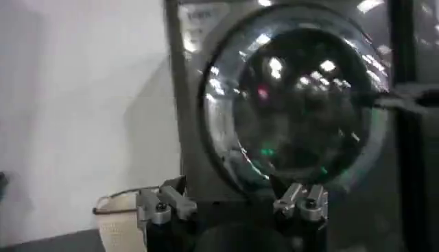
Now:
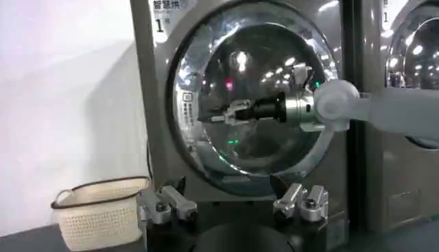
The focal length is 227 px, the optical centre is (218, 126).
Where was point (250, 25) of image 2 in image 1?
[285, 30]
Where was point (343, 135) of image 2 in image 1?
[393, 143]
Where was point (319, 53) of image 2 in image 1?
[362, 53]
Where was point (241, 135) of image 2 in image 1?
[277, 145]
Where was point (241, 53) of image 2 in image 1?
[275, 59]
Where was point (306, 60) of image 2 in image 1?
[348, 62]
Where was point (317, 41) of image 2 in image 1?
[360, 41]
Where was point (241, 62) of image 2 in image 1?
[275, 69]
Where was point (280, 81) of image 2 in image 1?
[317, 87]
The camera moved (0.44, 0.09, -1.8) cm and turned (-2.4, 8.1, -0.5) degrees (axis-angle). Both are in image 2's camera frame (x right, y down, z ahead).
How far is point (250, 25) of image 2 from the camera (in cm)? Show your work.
Same point in image 1: (285, 30)
Lens distortion: small
Corrected for the turn = (285, 30) rotated by (2.4, -8.1, 0.5) degrees = (253, 22)
Disparity in x = 253 - 250 = 3 px, too small to triangulate
Depth by eye ≈ 59.8 cm
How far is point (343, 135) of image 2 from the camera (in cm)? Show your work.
Same point in image 1: (393, 143)
Lens distortion: small
Corrected for the turn = (393, 143) rotated by (2.4, -8.1, 0.5) degrees = (346, 134)
Disparity in x = 346 - 343 = 3 px, too small to triangulate
Depth by eye ≈ 71.7 cm
